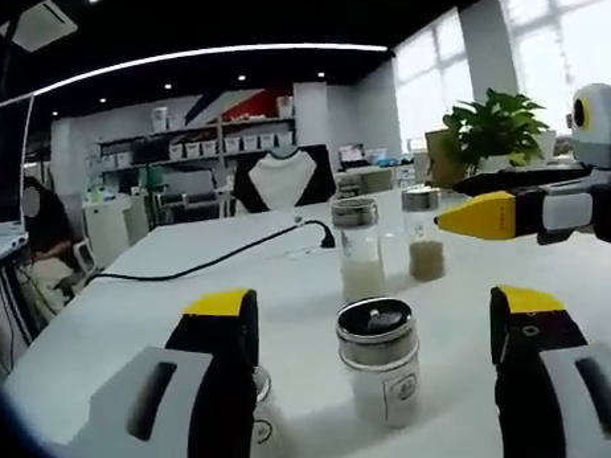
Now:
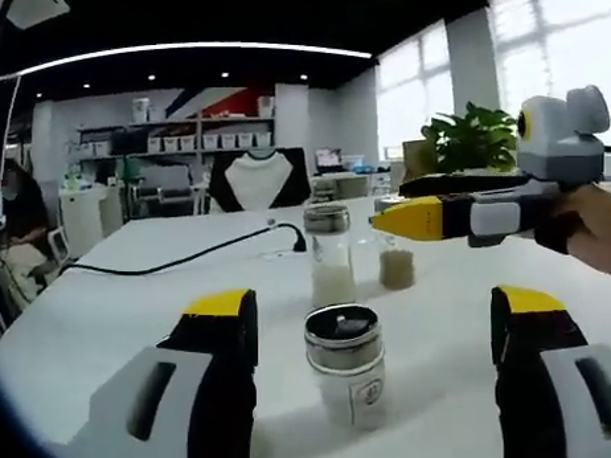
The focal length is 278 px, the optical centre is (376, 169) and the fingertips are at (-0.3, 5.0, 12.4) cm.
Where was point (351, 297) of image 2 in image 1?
[381, 290]
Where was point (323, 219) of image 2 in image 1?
[350, 213]
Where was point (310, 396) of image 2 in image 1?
[341, 393]
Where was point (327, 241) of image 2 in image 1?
[355, 235]
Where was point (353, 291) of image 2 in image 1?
[383, 285]
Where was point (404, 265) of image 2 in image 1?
[433, 256]
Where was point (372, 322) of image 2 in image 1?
[405, 315]
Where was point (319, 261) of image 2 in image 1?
[348, 256]
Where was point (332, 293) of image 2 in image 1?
[362, 287]
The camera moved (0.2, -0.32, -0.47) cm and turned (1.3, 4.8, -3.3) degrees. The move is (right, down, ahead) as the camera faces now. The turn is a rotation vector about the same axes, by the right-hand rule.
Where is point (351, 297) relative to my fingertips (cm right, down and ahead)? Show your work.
In image 1: (381, 290)
Lens distortion: small
Without the rotation = (381, 290) rotated by (-1.3, -4.8, 3.3) degrees = (350, 297)
Disparity in x = 350 − 351 = -1 px, too small to triangulate
Depth by eye ≈ 31.5 cm
Right of the camera ≈ -3.1 cm
Down from the camera ≈ 15.7 cm
Offset = (right, down, depth) − fingertips = (-3.1, 15.7, 31.5) − (-0.3, 5.0, 12.4) = (-2.8, 10.7, 19.1) cm
Would closing now pinch that exact spot? no
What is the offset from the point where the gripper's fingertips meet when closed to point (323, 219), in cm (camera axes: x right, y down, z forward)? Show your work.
In image 1: (350, 213)
Lens distortion: small
Without the rotation = (350, 213) rotated by (-1.3, -4.8, 3.3) degrees = (323, 218)
Disparity in y = 218 − 219 = -1 px, too small to triangulate
Depth by eye ≈ 29.9 cm
Right of the camera ≈ -5.8 cm
Down from the camera ≈ 5.5 cm
Offset = (right, down, depth) − fingertips = (-5.8, 5.5, 29.9) − (-0.3, 5.0, 12.4) = (-5.5, 0.5, 17.5) cm
Would closing now pinch that exact spot? no
